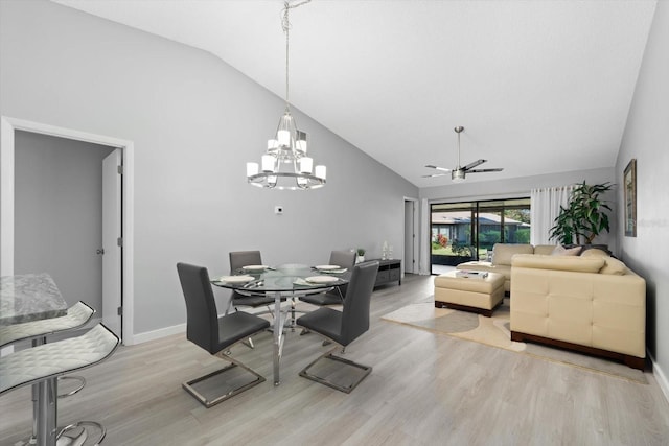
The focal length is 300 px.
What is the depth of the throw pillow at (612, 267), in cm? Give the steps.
Endpoints: (600, 270), (627, 270)
Actual size: about 24.2 cm
Size in the image = 627 - 600 = 27 px
Distance = focal length * actual size / size in the image = 300 * 24.2 / 27 = 268.9 cm
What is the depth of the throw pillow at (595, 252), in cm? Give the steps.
Endpoints: (580, 254), (610, 255)
Actual size: about 38.2 cm
Size in the image = sqrt((610 - 580)^2 + (255 - 254)^2) = 30 px
Distance = focal length * actual size / size in the image = 300 * 38.2 / 30 = 382.0 cm
